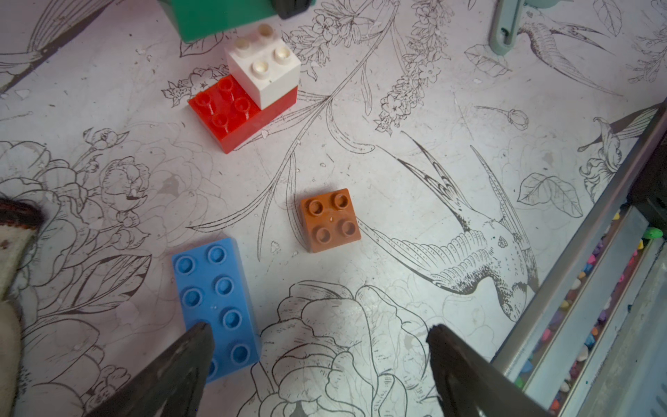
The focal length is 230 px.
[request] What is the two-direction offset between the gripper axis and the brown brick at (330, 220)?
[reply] Slide 0.005 meters to the right and 0.014 meters up.
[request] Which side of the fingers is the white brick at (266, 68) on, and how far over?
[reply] 0.032 meters to the left, approximately.
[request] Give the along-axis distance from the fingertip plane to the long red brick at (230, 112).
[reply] 0.095 meters.
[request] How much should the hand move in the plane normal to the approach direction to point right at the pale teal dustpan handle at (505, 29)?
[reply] To center the pale teal dustpan handle at (505, 29) on the tool axis, the gripper moves 0.179 meters to the right and 0.128 meters up.
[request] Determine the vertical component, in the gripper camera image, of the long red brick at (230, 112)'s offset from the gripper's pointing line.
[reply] Just 0.070 meters up.
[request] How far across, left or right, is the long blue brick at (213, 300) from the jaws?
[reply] About 0.059 meters to the left, I think.
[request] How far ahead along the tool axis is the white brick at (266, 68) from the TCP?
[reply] Looks like 0.090 meters.
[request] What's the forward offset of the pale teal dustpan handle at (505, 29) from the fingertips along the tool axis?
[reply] 0.214 meters more.
